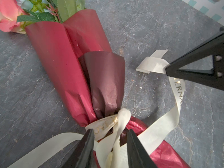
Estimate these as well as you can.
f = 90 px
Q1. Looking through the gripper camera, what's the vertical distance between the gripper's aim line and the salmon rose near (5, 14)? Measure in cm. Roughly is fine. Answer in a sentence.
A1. It's 12 centimeters up.

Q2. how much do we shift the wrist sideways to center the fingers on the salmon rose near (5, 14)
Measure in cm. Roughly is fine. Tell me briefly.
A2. About 21 centimeters to the left.

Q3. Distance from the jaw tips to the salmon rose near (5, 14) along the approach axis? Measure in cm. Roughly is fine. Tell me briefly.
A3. Around 17 centimeters to go.

